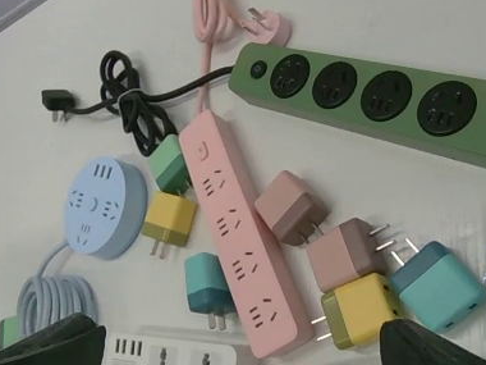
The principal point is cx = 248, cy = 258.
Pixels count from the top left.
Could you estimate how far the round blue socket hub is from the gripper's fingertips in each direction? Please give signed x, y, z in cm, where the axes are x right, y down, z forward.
(-14.5, -6.8, 36.9)
